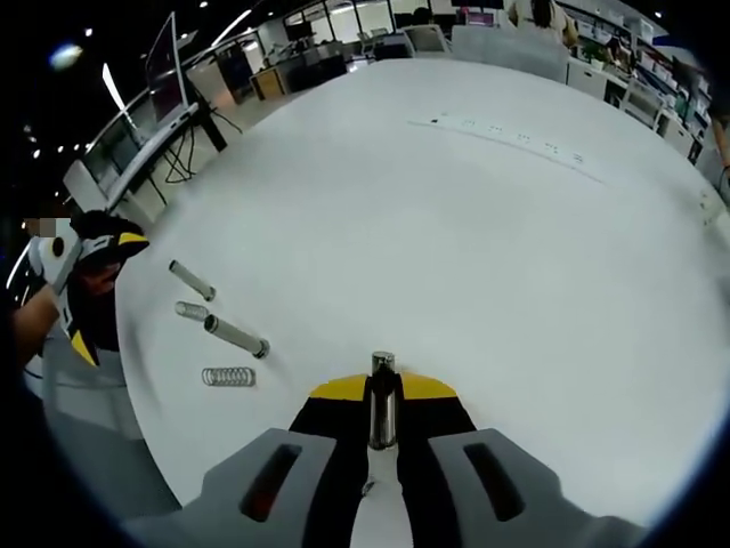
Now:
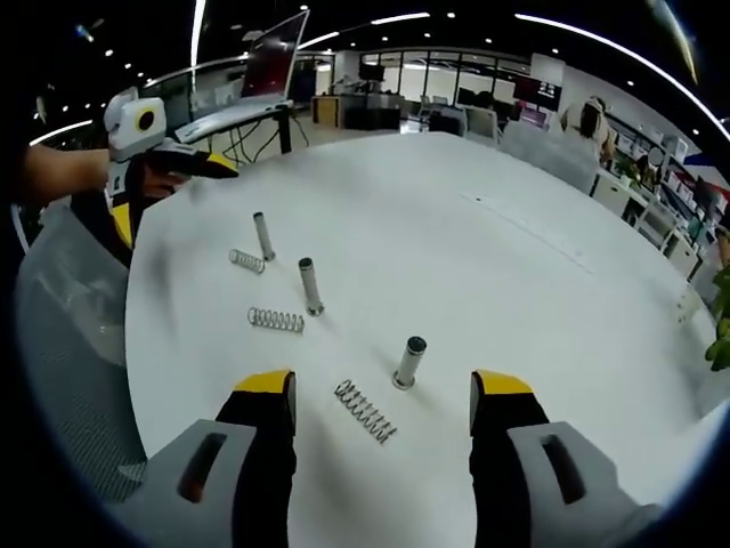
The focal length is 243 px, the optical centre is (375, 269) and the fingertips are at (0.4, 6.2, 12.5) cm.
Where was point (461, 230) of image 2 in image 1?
[420, 168]
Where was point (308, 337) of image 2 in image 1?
[261, 386]
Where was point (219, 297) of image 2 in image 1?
[181, 361]
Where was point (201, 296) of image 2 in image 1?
[168, 364]
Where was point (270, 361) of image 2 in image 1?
[237, 423]
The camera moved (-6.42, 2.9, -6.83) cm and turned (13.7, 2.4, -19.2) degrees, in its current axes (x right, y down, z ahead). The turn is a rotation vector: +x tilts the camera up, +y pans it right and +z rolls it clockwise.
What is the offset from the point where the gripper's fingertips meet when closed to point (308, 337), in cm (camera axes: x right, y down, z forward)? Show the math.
In image 1: (261, 386)
Lens distortion: too large to triangulate
Depth by eye: about 19.3 cm
Right of the camera: about -5.6 cm
Down from the camera: about 5.7 cm
From the fingertips = (right, down, depth) - fingertips = (-5.6, 5.7, 19.3) - (0.4, 6.2, 12.5) = (-6.0, -0.5, 6.8) cm
Would the fingertips close on that exact spot? no
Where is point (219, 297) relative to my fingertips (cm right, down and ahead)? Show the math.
In image 1: (181, 361)
Lens distortion: too large to triangulate
Depth by eye: about 21.5 cm
Right of the camera: about -16.3 cm
Down from the camera: about 2.9 cm
From the fingertips = (right, down, depth) - fingertips = (-16.3, 2.9, 21.5) - (0.4, 6.2, 12.5) = (-16.7, -3.3, 9.0) cm
Would the fingertips close on that exact spot? no
